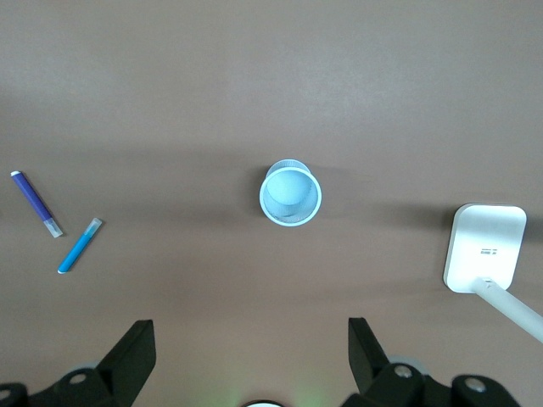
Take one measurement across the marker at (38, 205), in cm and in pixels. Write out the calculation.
Real span ≈ 13.1 cm
Opposite edges: (14, 171), (59, 235)
Span in the image = sqrt((59 - 14)^2 + (235 - 171)^2) = 78 px
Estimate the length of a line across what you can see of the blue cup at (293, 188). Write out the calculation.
Real span ≈ 9.5 cm
Opposite edges: (276, 223), (305, 166)
Span in the image = sqrt((305 - 276)^2 + (223 - 166)^2) = 64 px
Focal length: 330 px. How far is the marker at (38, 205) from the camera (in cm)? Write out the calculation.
Depth = focal length * real span / span in the image = 330 * 13.1 / 78 = 55.4 cm
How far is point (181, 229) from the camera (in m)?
0.60
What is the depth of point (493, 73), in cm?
51.5
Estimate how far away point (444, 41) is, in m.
0.50
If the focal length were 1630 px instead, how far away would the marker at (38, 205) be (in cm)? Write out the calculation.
Depth = focal length * real span / span in the image = 1630 * 13.1 / 78 = 273.8 cm
